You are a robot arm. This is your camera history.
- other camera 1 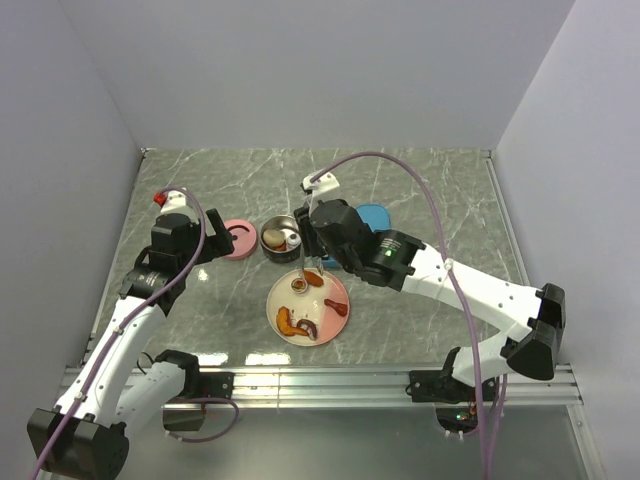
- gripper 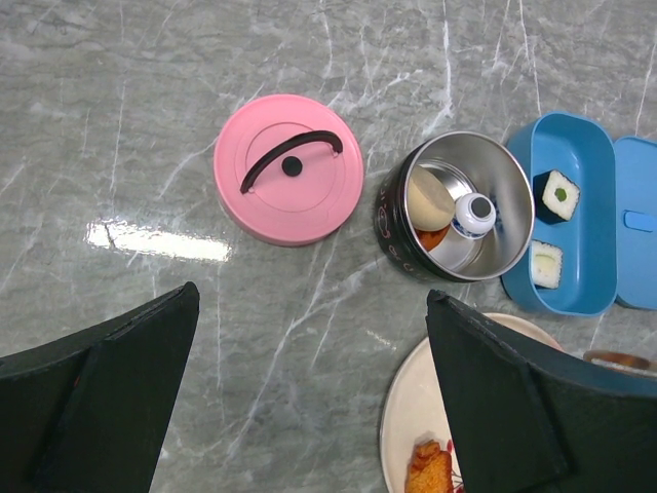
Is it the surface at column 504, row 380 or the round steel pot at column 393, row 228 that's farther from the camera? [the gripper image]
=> round steel pot at column 393, row 228
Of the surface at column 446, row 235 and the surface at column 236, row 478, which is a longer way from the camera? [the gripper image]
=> surface at column 446, row 235
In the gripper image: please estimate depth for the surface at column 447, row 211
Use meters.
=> 0.315
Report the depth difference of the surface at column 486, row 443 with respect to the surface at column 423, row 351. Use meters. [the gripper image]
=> -0.248
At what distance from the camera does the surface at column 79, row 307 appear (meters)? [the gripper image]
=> 0.285
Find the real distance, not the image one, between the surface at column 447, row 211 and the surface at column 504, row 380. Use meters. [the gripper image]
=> 0.245
